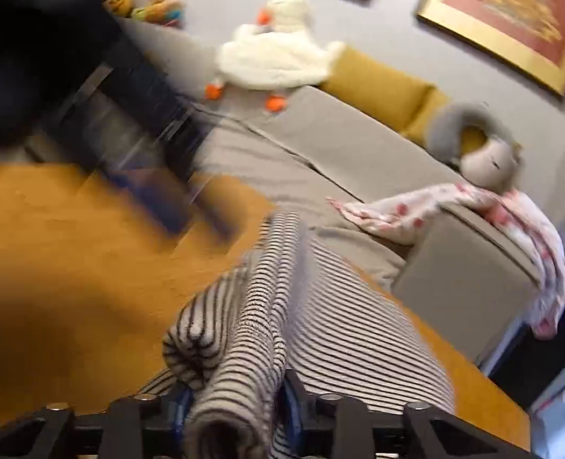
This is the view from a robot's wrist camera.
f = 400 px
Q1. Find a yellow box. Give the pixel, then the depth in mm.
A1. no yellow box in this image

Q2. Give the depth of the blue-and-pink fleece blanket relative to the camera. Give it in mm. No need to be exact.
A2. not found

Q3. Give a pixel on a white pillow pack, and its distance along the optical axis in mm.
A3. not in the image

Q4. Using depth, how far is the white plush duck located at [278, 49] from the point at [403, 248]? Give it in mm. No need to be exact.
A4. 1046 mm

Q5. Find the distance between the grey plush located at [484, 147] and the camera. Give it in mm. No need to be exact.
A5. 1219 mm

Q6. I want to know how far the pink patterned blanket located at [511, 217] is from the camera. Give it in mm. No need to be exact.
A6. 733 mm

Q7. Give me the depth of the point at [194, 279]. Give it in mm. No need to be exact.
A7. 295 mm

